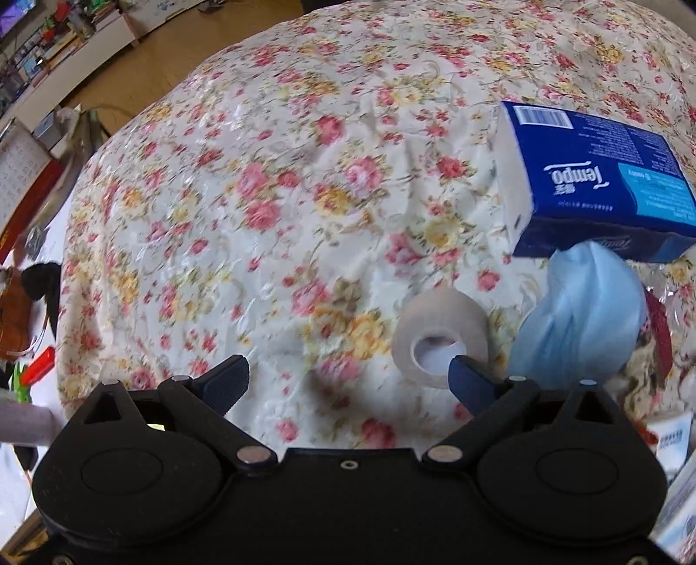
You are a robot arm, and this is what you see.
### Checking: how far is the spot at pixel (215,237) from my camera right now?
0.221 m.

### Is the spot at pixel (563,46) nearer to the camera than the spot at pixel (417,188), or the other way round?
The spot at pixel (417,188).

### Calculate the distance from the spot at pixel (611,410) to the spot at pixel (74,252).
0.452 m.

